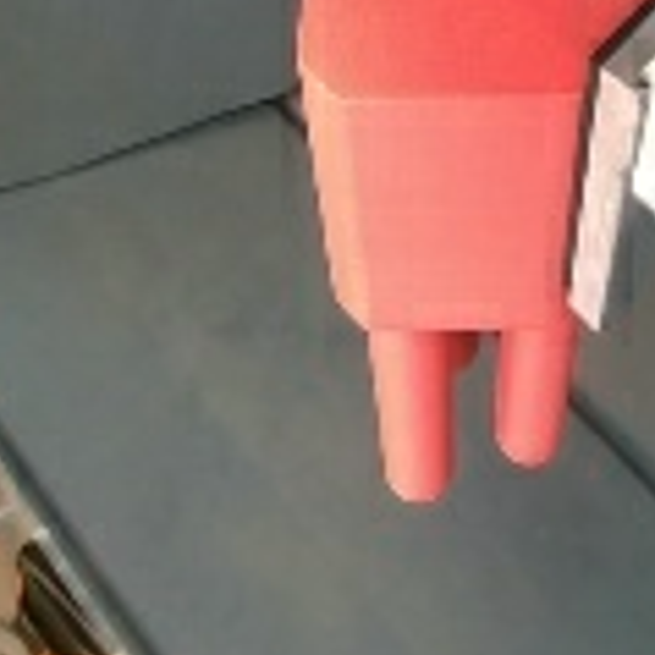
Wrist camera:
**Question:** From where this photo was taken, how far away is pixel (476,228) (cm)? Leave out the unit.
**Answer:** 11.7

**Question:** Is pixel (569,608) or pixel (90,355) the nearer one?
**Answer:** pixel (569,608)

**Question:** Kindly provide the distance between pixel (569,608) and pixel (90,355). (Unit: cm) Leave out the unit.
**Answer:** 26.5

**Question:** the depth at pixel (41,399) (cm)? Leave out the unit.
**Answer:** 46.9

